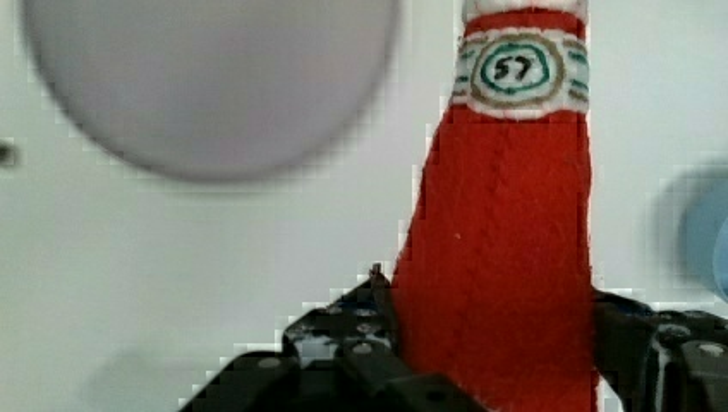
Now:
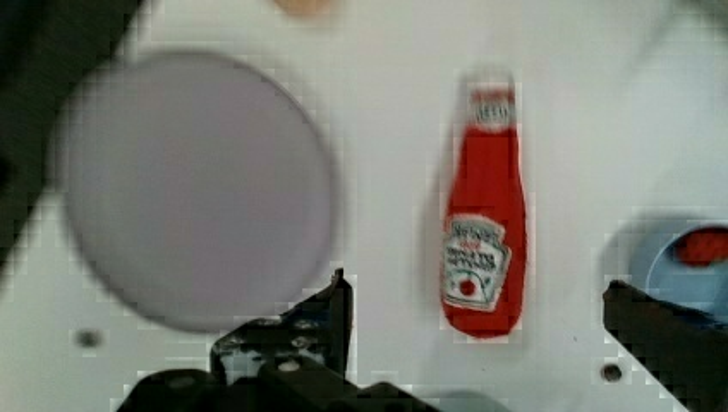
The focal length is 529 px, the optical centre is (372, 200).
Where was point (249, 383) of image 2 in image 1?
on the gripper
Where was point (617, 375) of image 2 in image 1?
out of view
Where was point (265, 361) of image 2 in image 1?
on the gripper
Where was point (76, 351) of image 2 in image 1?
out of view
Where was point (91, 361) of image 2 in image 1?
out of view
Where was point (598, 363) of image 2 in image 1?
out of view
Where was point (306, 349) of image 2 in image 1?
on the gripper
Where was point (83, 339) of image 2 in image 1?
out of view
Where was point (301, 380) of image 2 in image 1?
on the gripper
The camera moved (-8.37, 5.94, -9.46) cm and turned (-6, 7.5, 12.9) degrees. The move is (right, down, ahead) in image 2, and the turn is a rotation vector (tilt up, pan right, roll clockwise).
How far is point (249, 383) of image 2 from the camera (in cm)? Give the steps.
Match in image 1: it moves with the camera, so can't triangulate
Depth ≈ 10.6 cm
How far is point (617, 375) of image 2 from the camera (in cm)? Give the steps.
Match in image 1: out of view, so can't triangulate
Depth ≈ 42.0 cm
